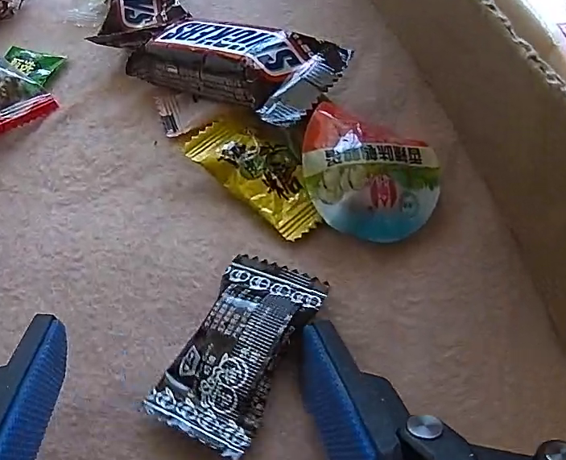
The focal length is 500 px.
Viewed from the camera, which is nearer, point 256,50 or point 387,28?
point 256,50

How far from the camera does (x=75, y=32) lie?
21.0 cm

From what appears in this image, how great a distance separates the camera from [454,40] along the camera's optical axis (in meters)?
0.124

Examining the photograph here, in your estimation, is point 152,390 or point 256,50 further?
point 256,50

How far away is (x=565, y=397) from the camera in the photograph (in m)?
0.112

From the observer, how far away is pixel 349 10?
0.638 ft

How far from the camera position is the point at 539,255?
121 millimetres

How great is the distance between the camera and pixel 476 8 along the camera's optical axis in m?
0.100

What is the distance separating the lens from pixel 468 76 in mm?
125

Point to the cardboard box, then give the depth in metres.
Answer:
[456, 16], 0.114 metres

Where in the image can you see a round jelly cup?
(375, 184)

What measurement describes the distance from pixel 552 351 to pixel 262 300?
8.2 cm

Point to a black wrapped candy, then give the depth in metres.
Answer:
(234, 354), 0.115 metres

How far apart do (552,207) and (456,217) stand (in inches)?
1.51

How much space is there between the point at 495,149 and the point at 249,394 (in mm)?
91

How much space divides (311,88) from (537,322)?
96mm

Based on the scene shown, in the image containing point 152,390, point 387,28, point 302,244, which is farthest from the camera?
point 387,28

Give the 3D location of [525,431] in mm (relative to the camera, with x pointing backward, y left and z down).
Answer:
(-109, -64, 51)

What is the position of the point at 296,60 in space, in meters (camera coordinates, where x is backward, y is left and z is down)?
(-0.152, -0.006, -0.053)

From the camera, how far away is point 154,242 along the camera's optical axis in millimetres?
146

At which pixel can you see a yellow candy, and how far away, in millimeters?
[255, 176], 146 millimeters
